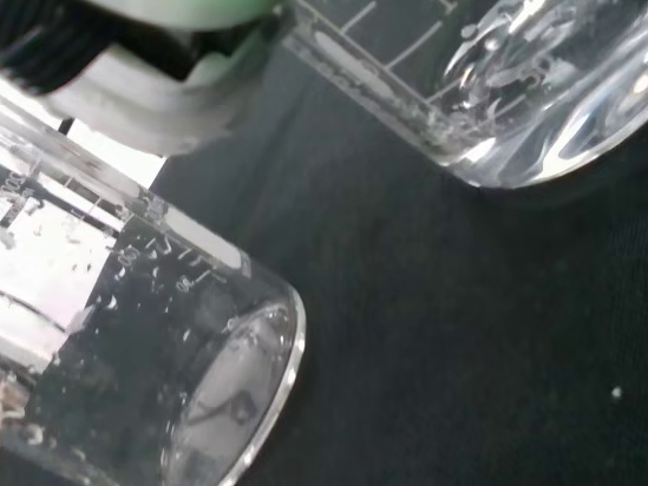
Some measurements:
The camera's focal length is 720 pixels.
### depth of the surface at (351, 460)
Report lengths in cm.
12.5 cm.

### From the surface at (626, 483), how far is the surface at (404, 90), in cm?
7.0 cm.

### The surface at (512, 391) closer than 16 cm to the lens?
Yes.

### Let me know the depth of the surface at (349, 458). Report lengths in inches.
5.0 in.

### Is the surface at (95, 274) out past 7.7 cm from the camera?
Yes.

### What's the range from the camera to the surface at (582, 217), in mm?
112 mm.

